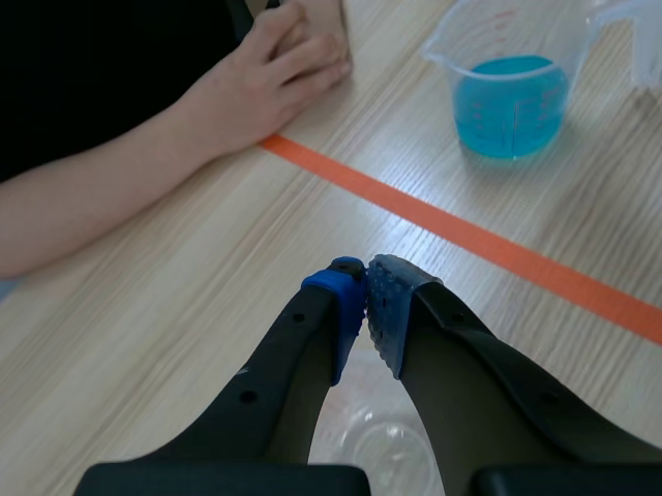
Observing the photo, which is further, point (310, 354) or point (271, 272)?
point (271, 272)

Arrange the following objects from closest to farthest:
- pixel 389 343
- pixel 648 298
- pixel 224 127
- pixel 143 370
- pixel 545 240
pixel 389 343 < pixel 648 298 < pixel 545 240 < pixel 143 370 < pixel 224 127

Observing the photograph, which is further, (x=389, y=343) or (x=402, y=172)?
(x=402, y=172)

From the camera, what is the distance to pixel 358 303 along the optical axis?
0.117 meters

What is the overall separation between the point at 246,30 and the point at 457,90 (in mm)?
437

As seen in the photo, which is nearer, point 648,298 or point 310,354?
point 310,354

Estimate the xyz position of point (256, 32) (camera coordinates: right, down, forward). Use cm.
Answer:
(-6.7, -19.3, 34.8)

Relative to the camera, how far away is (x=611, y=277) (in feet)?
0.794

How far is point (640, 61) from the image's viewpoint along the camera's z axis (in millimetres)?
270

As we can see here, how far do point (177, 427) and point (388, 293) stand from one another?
24.7cm

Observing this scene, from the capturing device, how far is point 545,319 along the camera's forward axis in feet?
0.798

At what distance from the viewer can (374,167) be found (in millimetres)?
339

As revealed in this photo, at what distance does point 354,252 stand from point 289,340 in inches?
9.00

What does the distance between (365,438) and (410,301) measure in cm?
17.8

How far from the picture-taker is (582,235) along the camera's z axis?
259mm

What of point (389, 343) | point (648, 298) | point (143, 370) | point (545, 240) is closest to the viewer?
point (389, 343)

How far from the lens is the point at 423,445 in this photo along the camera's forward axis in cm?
23.4

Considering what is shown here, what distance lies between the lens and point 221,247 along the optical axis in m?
0.354

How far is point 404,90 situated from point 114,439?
1.230 feet

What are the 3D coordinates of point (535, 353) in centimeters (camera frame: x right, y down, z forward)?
(11.8, 5.7, 23.7)

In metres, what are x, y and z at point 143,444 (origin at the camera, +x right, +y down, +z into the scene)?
(-0.138, 0.137, 0.292)

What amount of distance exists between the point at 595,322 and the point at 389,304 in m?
0.186

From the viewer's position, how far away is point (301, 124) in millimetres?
393
